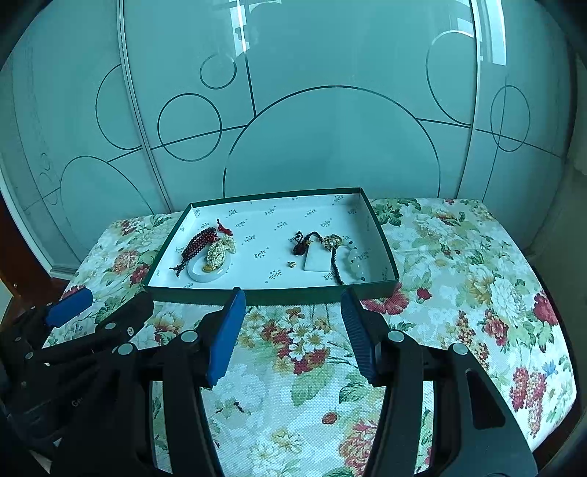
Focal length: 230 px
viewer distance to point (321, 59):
29.6 cm
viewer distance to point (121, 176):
44.2 cm
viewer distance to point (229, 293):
24.5 cm
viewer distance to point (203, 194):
48.2 cm
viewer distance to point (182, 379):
5.5 cm
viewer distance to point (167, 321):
25.0 cm
